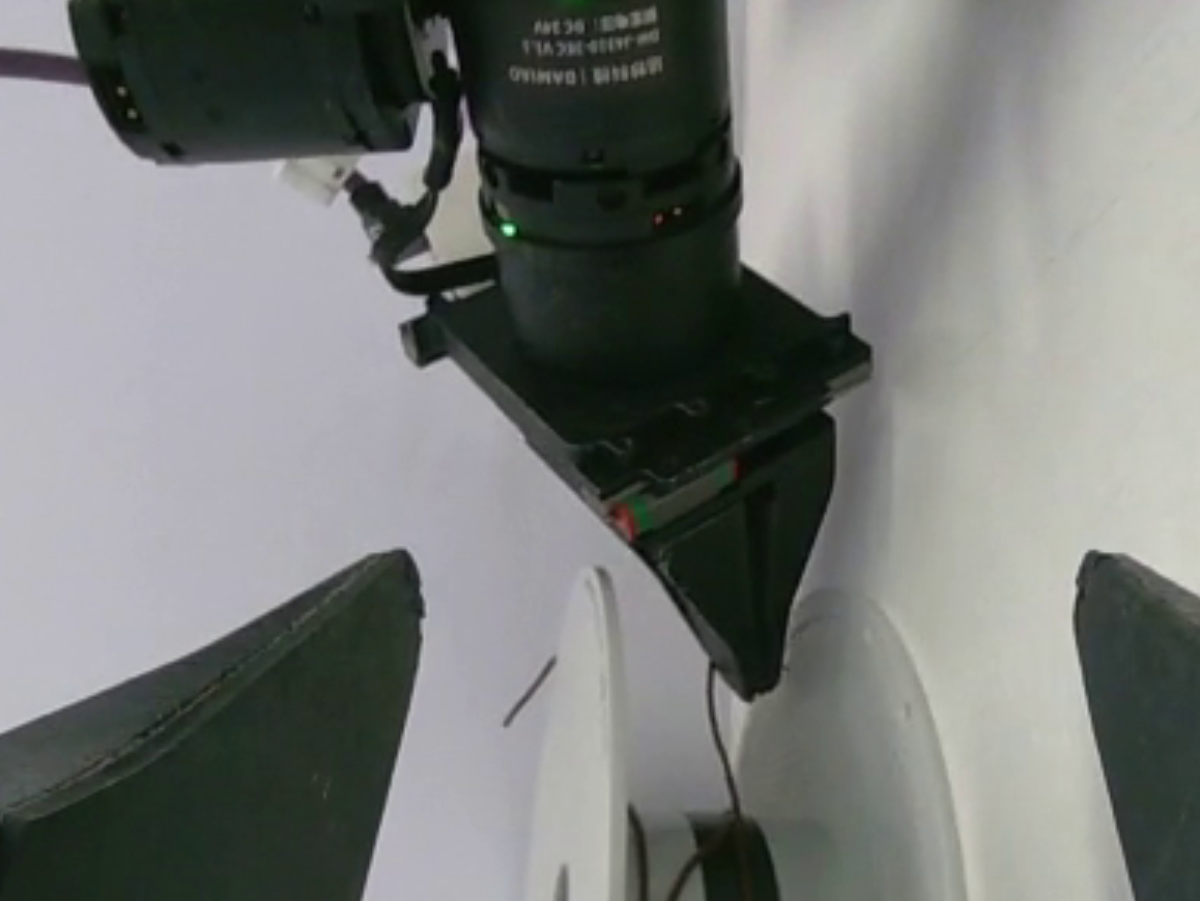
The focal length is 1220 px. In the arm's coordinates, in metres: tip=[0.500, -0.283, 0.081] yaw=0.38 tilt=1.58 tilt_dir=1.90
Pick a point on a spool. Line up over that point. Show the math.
Spool: at (847, 877)
Where the gripper would land: (1164, 649)
Offset right in the picture ≈ -0.128 m
Offset up in the picture ≈ 0.021 m, after correcting for the viewing angle (in raw pixels, the point is below the landing spot)
Picture right, in the arm's axes = (cos(yaw), sin(yaw)) = (cos(0.38), sin(0.38)) = (0.929, 0.371)
Picture up, in the arm's axes = (-sin(yaw), cos(yaw)) = (-0.371, 0.929)
Move = offset right · picture right + offset up · picture up = -0.128 · (0.929, 0.371) + 0.021 · (-0.371, 0.929) = (-0.127, -0.028) m
Target = tip + move = (0.500, -0.283) + (-0.127, -0.028) = (0.373, -0.311) m
Distance to move = √((-0.127)² + (-0.028)²) = 0.130 m
Lined up before the move (within 0.02 m)? 0.130 ≥ 0.02, so no
